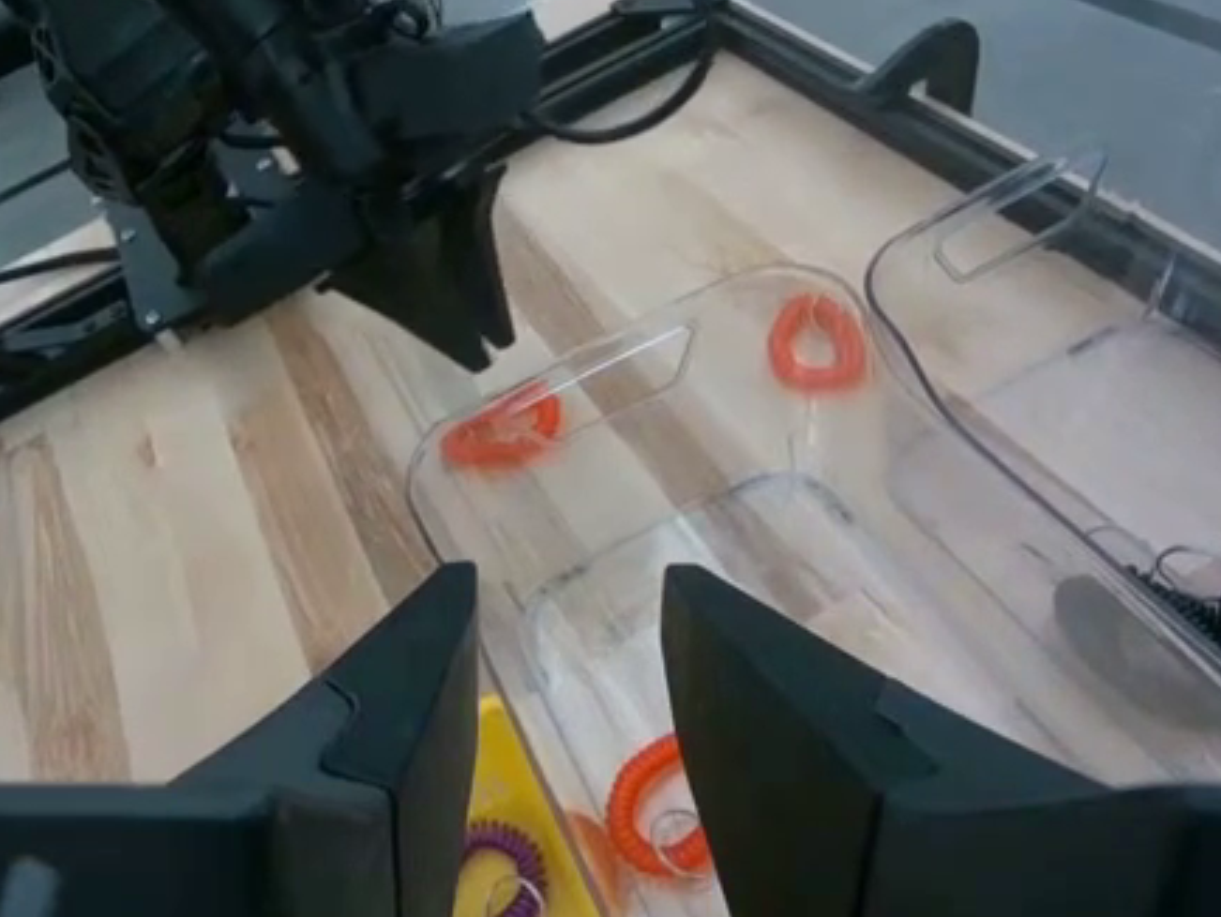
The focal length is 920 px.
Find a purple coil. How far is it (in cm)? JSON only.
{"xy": [496, 836], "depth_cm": 32.5}
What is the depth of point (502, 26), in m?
0.280
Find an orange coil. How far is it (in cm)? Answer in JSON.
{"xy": [685, 856], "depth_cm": 30.8}
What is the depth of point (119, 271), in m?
0.609
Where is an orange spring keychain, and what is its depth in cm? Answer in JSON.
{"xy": [814, 310], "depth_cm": 44.7}
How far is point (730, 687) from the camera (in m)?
0.083
